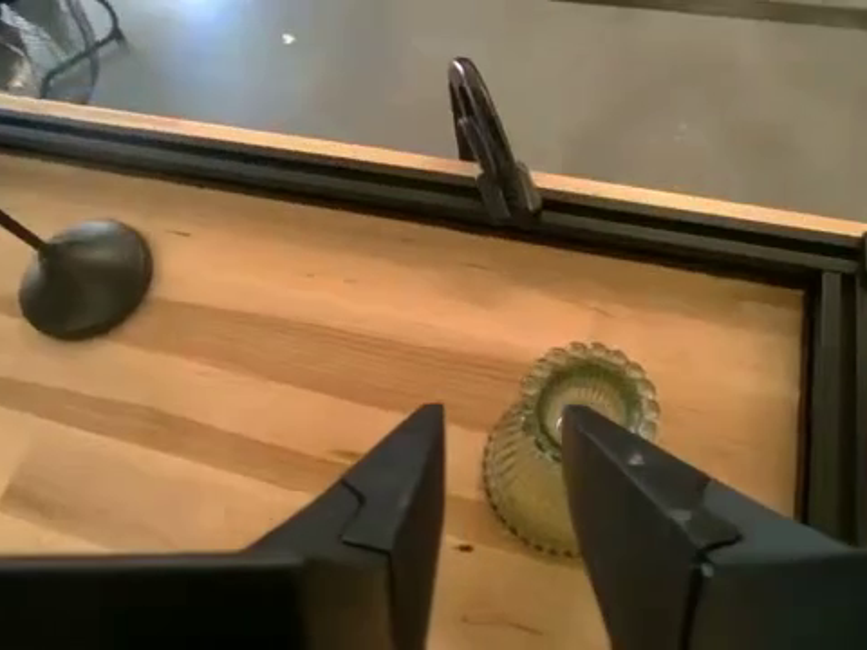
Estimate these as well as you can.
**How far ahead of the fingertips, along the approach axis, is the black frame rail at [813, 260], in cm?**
Around 14.9 centimetres

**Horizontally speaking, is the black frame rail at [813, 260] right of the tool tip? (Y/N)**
Y

